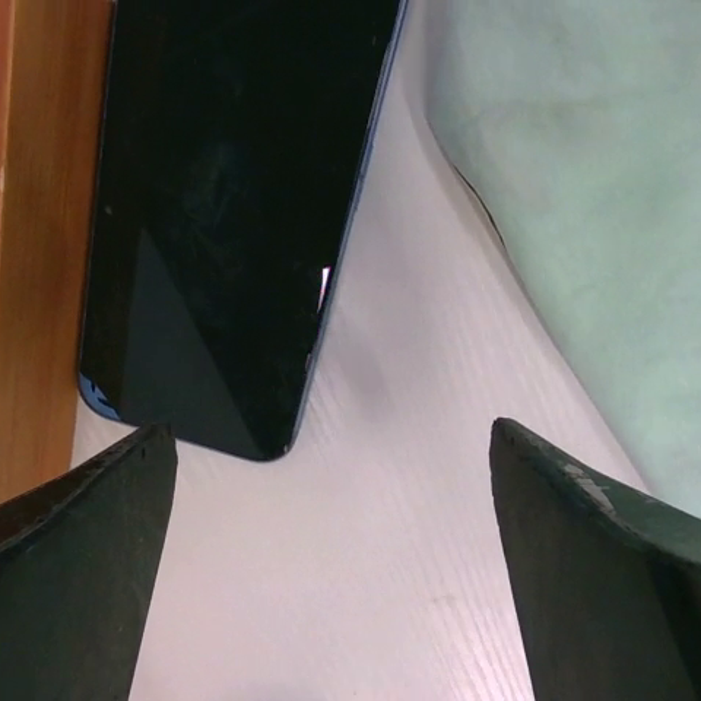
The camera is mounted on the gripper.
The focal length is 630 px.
Which way should the gripper move sideways to get away from the phone at (244, 88), left or right?

right

Judging by the picture, is the cloth at (695, 142) right of the gripper or left of it?

right

